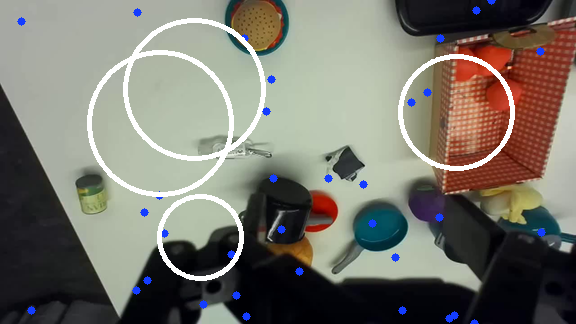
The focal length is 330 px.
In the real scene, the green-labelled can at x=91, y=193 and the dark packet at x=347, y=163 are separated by 0.476 m, point to point.
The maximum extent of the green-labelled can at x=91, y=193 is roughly 0.078 m.
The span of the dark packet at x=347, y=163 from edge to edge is 0.057 m.
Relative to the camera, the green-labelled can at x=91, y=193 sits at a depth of 0.593 m.
